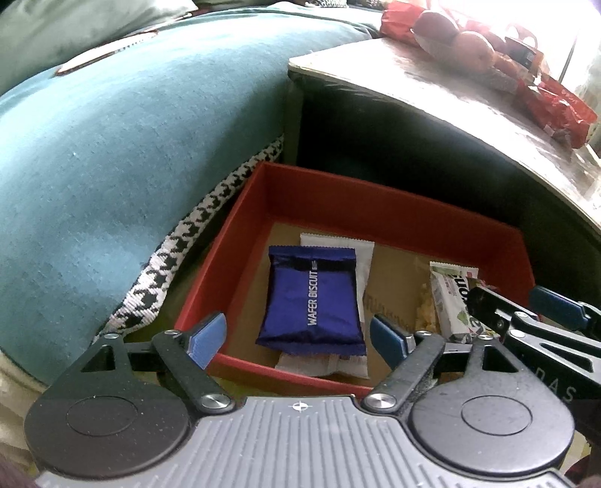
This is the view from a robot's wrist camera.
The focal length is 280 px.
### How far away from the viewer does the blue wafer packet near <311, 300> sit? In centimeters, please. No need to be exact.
21 cm

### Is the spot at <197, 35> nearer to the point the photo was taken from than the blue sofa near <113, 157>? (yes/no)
no

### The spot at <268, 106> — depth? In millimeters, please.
240 mm

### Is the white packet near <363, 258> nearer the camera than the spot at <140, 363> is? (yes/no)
no

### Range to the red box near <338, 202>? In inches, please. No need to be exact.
11 in

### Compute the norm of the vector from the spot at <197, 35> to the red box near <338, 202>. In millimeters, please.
324 mm

